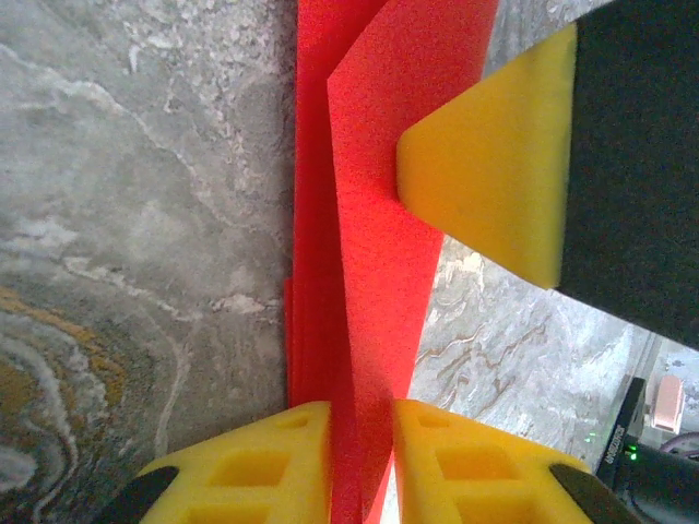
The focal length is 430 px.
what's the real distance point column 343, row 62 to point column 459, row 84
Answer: 4 cm
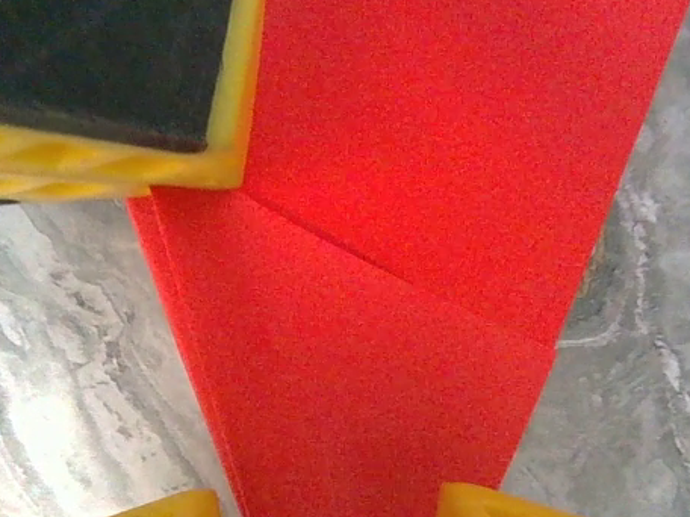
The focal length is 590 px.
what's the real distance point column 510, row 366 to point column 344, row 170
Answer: 5 cm
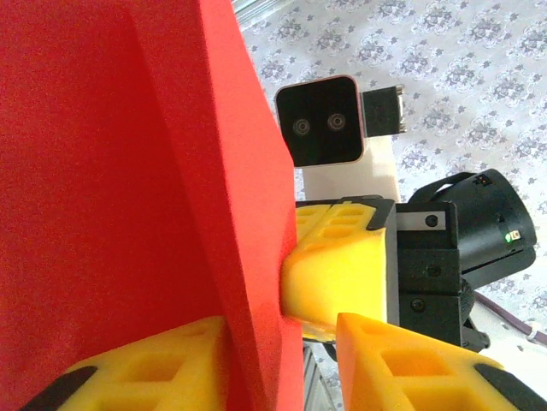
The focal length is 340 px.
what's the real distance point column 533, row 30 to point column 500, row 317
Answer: 48 cm
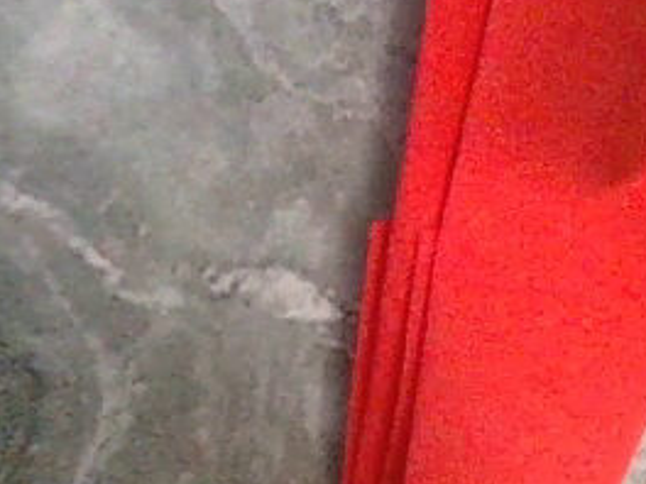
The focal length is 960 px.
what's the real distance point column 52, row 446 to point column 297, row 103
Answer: 3 cm
